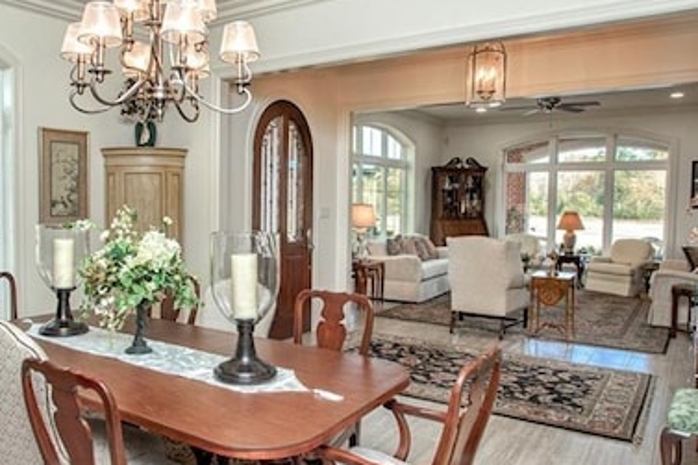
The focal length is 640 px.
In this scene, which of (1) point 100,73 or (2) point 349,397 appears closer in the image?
(2) point 349,397

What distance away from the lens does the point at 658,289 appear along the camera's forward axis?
24.6ft

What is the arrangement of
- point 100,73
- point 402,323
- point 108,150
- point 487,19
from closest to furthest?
point 100,73 < point 487,19 < point 108,150 < point 402,323

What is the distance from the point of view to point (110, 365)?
2.34m

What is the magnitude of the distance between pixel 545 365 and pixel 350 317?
2.36 m

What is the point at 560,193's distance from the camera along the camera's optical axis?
38.6 feet

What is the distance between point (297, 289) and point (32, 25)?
10.9 feet

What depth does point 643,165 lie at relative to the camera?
1104 cm

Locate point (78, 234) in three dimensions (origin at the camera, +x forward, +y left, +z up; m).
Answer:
(3.02, 1.34, -0.01)

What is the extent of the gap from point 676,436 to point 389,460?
5.22 feet

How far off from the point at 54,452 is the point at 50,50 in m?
3.78

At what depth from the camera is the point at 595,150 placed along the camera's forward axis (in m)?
11.5

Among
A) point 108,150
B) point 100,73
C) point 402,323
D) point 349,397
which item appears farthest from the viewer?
point 402,323

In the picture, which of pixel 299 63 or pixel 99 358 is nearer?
pixel 99 358

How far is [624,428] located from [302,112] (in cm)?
394

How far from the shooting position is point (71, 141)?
4.69m

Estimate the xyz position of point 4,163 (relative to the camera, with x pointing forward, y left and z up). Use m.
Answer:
(4.41, 2.52, 0.51)

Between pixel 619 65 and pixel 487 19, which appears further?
pixel 619 65

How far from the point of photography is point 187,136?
16.6 ft

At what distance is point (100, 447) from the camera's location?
2.23 meters

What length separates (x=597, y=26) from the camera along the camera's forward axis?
3673mm

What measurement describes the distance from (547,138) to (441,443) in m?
10.7

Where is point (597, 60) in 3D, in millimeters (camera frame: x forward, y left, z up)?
(6028, -2150, 1502)
